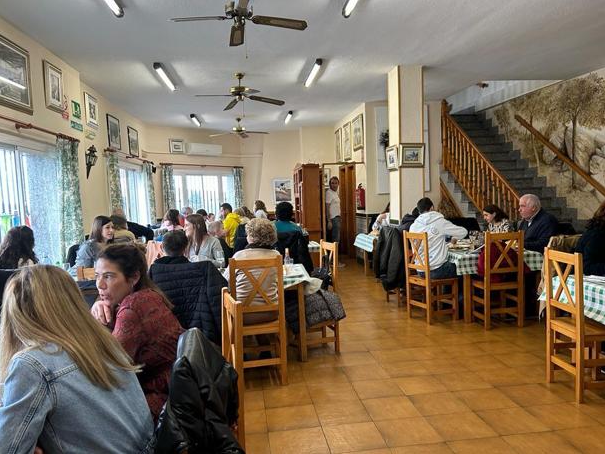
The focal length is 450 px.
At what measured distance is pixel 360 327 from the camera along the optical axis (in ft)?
15.8

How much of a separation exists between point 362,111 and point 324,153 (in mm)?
2924

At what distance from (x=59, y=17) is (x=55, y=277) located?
4248mm

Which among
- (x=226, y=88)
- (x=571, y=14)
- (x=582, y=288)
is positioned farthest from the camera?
(x=226, y=88)

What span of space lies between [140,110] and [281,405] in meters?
8.01

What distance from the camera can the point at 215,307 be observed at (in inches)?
117

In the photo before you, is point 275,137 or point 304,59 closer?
point 304,59

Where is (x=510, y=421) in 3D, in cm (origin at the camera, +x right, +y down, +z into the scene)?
(128, 120, 277)

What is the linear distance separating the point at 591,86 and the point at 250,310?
22.7 ft

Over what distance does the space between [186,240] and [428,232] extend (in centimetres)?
288

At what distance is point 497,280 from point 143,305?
3.87 metres

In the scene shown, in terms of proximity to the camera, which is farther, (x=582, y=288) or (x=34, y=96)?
(x=34, y=96)

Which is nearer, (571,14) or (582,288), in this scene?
(582,288)

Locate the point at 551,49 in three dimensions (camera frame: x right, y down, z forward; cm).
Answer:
(337, -240, 606)

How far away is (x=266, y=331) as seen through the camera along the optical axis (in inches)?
137

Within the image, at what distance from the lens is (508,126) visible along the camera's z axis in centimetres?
931

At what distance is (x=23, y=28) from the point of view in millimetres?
4789

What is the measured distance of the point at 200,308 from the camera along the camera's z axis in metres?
3.00

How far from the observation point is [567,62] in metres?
6.69

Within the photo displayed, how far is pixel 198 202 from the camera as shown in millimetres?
12513

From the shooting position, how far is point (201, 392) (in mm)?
1324

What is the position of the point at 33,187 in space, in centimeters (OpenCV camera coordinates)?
(-319, -47, 537)

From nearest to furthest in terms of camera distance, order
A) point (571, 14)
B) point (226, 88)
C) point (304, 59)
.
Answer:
point (571, 14)
point (304, 59)
point (226, 88)
